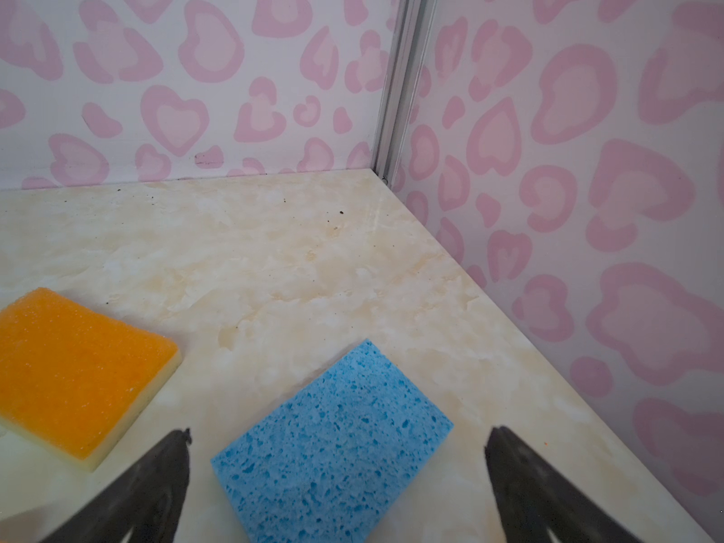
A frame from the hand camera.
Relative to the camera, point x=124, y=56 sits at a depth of 0.30 m.
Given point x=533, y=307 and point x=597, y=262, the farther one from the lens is point x=533, y=307.
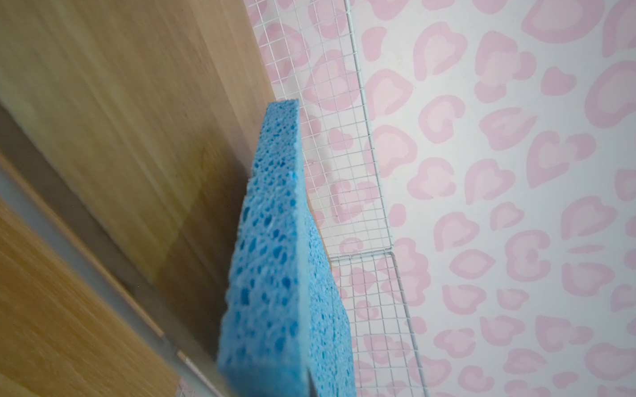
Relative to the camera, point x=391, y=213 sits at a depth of 0.48 m.
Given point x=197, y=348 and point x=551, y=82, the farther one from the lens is point x=551, y=82.
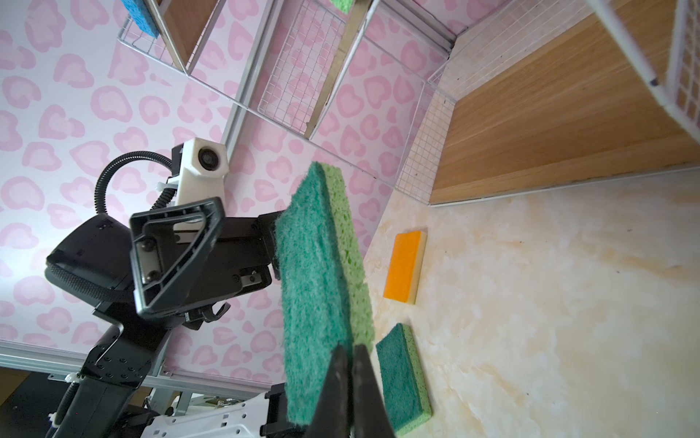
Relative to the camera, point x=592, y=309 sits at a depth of 0.20 m.
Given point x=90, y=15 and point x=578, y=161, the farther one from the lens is point x=90, y=15.
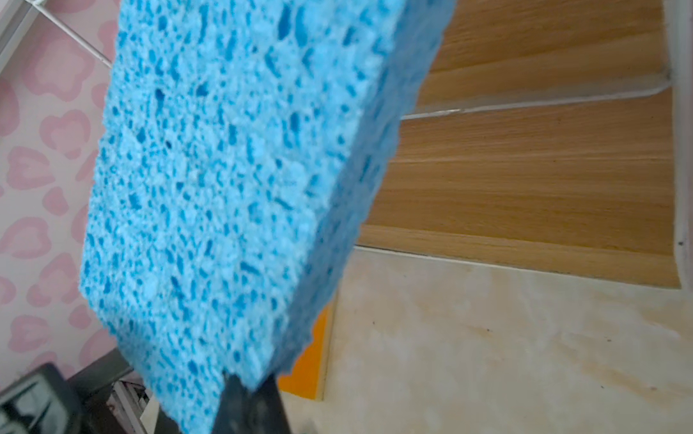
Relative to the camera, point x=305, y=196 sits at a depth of 0.07 m.
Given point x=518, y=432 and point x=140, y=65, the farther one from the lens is point x=518, y=432.
